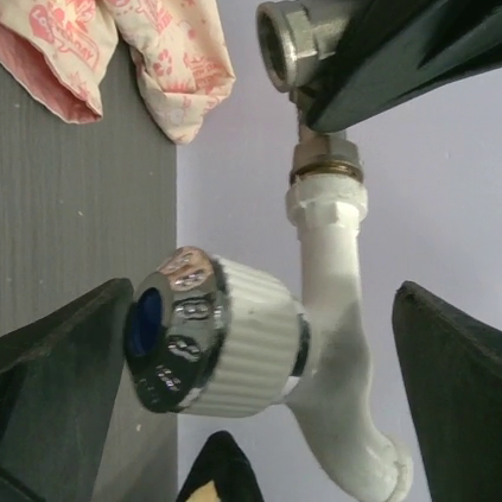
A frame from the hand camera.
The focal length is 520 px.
Which is safer from a crop that removes the bottom part of the photo, the metal fitting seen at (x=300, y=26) or the ribbed round knob?
(a) the ribbed round knob (b) the metal fitting
Answer:
(b)
For a viewer looking at a mirror reflection of this photo, which item sits on the right-hand side, the metal fitting or the ribbed round knob?
(a) the ribbed round knob (b) the metal fitting
Answer:
(a)
Which way would a fan aimed from the metal fitting at the ribbed round knob push the air, right or left as seen by the camera?
(a) right (b) left
Answer:
(b)
